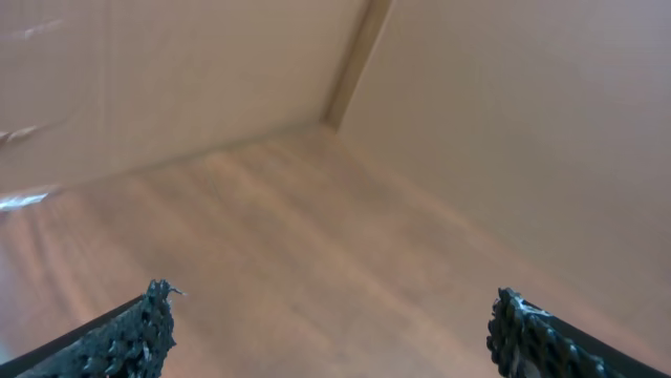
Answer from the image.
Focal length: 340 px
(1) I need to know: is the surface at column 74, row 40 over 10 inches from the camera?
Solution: Yep.
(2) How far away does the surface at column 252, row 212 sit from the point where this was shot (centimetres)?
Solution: 61.7 centimetres.
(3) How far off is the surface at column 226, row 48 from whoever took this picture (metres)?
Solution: 0.601 metres.
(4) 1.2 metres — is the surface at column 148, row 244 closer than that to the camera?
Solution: Yep.
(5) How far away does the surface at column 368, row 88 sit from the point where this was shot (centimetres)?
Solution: 91.4 centimetres.
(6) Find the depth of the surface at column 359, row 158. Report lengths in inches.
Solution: 36.4 inches.
